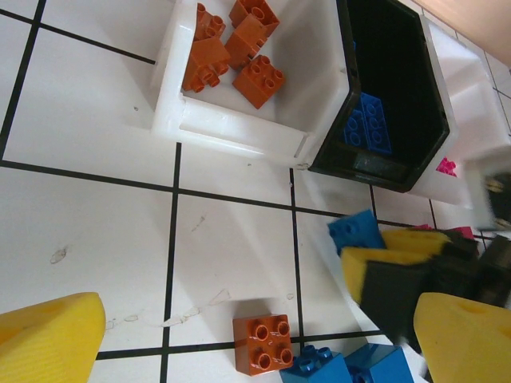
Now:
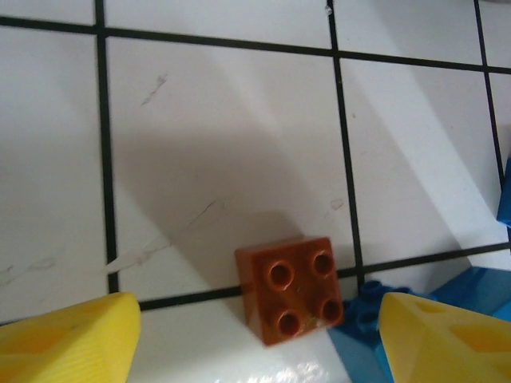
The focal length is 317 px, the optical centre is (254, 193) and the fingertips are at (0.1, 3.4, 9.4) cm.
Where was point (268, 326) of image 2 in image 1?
[253, 362]
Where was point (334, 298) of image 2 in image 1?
[288, 349]
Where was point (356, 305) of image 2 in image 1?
[299, 358]
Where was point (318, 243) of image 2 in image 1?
[281, 317]
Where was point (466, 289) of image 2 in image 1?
[365, 358]
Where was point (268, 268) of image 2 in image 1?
[256, 328]
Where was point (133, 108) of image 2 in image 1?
[187, 233]
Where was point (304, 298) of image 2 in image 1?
[272, 348]
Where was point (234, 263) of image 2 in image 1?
[232, 327]
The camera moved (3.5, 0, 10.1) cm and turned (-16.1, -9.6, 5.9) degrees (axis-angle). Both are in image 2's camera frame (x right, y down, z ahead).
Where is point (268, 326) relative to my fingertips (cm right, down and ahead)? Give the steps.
Same point in image 1: (253, 362)
Lens distortion: small
Without the rotation = (253, 362) rotated by (16.1, 9.6, -5.9) degrees = (316, 259)
Shift in y = 259 - 326 = -67 px
Pixels from centre = 259 - 193 = 66 px
Depth = (focal length * move down - pixels from centre * move ahead) / shift = (317 * 0 - 66 * 10.1) / (-67) = (0 - 666.6) / (-67) = -666.6 / (-67) = 9.9 cm
Right of the camera = (x - centre x) * depth / focal length = (268 - 254) * 9.9 / 317 = 0.4 cm
Down from the camera = (y - centre y) * depth / focal length = (326 - 193) * 9.9 / 317 = 4.2 cm
From the fingertips = (right, down, depth) - fingertips = (0.4, 4.2, 9.9) - (0.1, 3.4, 9.4) = (0.3, 0.8, 0.5) cm
Between the fingers? yes
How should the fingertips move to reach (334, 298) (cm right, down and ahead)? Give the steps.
Same point in image 1: (288, 349)
Lens distortion: small
Without the rotation = (288, 349) rotated by (16.1, 9.6, -5.9) degrees = (349, 246)
Shift in y = 246 - 298 = -52 px
Pixels from centre = 246 - 193 = 53 px
Depth = (focal length * move down - pixels from centre * move ahead) / shift = (317 * 0 - 53 * 10.1) / (-52) = (0 - 535.3) / (-52) = -535.3 / (-52) = 10.3 cm
Right of the camera = (x - centre x) * depth / focal length = (334 - 254) * 10.3 / 317 = 2.6 cm
Down from the camera = (y - centre y) * depth / focal length = (298 - 193) * 10.3 / 317 = 3.4 cm
From the fingertips = (right, down, depth) - fingertips = (2.6, 3.4, 10.3) - (0.1, 3.4, 9.4) = (2.5, 0.0, 0.9) cm
Between the fingers? maybe
